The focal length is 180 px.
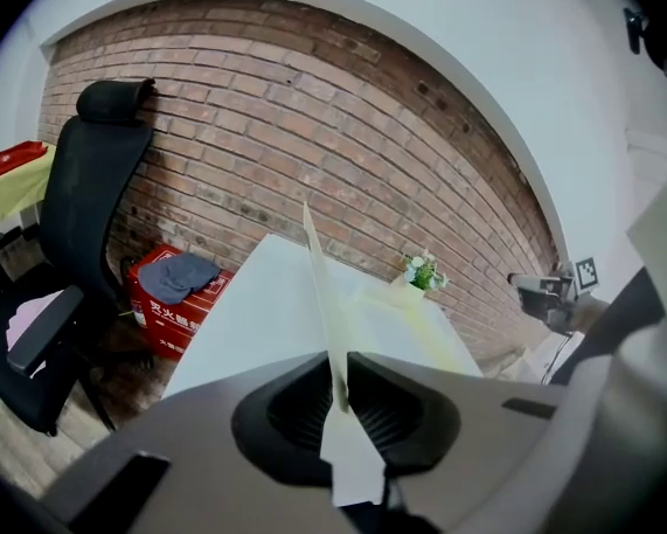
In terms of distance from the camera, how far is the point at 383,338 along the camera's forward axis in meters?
0.415

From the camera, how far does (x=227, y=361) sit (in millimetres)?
207

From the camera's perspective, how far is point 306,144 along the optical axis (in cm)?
44.5

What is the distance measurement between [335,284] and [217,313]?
0.328 meters

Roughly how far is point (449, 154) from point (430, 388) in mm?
677

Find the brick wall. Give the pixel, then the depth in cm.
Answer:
(342, 123), 42.0 cm

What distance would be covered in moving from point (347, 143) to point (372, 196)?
17.9cm

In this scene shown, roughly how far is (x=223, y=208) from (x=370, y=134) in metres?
0.515

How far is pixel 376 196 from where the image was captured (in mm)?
533

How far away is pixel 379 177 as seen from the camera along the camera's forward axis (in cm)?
50.3

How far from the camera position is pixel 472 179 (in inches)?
19.82

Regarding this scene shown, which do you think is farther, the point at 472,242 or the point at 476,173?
the point at 472,242

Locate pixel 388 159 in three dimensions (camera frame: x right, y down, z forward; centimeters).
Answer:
(16.6, -32.8, 47.6)

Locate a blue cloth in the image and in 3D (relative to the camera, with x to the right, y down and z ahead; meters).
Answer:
(180,277), at (-0.488, 0.033, 0.460)

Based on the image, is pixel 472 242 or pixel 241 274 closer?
pixel 241 274

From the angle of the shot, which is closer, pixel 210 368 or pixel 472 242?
pixel 210 368

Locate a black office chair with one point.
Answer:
(87, 205)

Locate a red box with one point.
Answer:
[157,314]

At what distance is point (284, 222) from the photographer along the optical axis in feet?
1.829

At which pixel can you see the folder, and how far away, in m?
(391, 325), 0.474 m

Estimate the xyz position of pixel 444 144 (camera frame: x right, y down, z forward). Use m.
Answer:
(0.358, -0.398, 0.448)

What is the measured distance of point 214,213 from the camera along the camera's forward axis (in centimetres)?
51.9
